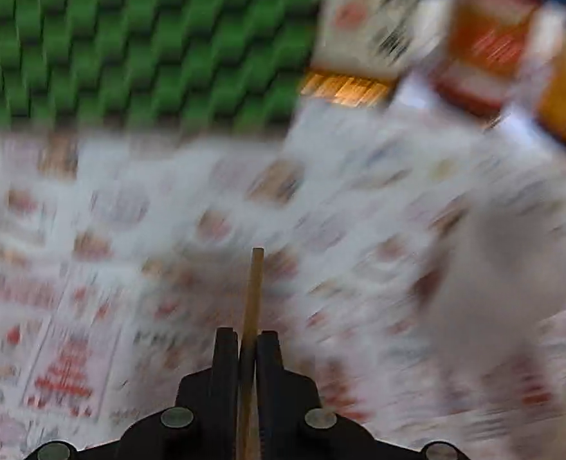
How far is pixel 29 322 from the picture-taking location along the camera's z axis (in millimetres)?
239

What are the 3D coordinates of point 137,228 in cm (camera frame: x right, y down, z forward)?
(-9.6, -0.1, 24.9)

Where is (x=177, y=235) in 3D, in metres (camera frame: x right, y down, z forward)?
(-0.070, 0.003, 0.259)

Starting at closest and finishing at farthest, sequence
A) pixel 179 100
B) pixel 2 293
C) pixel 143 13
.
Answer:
pixel 143 13
pixel 179 100
pixel 2 293

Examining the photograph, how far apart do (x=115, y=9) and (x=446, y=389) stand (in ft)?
1.02

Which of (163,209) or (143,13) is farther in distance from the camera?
(163,209)

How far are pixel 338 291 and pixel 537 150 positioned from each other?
0.20m

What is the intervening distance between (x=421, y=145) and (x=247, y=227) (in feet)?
0.41

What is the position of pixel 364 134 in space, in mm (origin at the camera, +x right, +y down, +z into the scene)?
(49, -57, 228)

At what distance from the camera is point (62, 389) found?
8.12 inches

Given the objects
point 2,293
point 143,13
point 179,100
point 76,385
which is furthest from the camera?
point 2,293

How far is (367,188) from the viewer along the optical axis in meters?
0.25

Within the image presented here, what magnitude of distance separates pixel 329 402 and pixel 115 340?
150 millimetres

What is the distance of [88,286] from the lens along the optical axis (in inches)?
10.85

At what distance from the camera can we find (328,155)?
234mm

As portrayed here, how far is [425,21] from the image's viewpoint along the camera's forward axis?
9.69 inches

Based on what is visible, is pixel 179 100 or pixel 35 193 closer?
pixel 179 100

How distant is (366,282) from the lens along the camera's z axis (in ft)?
1.03

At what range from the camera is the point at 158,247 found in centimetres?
26.3

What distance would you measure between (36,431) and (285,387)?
0.19m

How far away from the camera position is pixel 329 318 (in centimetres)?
29.7

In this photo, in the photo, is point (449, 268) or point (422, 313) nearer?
point (449, 268)

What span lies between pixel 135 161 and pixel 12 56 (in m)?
0.10
